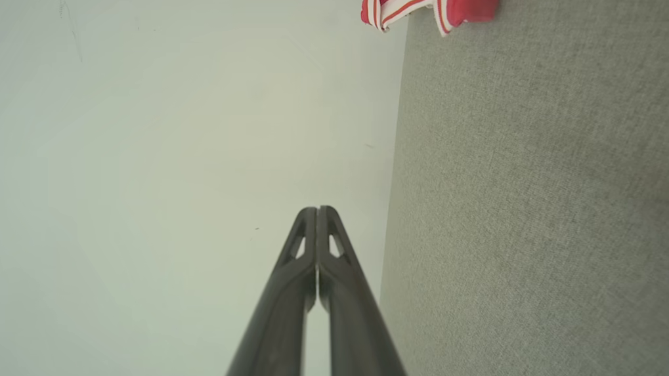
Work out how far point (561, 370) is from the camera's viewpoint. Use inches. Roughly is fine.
6 in

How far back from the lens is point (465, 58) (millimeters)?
254 mm

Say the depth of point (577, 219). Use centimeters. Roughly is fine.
15 cm

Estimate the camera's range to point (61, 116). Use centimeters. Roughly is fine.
50 cm

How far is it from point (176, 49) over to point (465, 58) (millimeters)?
437 mm

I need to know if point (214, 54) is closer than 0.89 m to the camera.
yes

